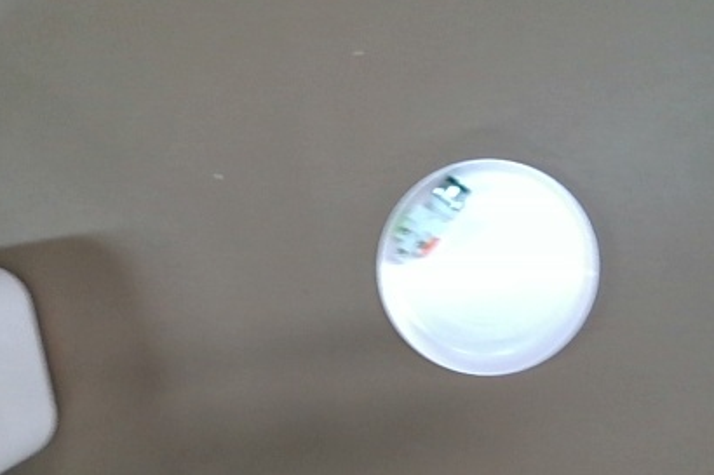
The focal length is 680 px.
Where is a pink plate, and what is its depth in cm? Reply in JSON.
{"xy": [505, 293], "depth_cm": 59.0}
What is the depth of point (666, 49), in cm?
54.1
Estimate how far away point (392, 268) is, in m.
0.597
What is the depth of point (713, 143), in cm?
54.6
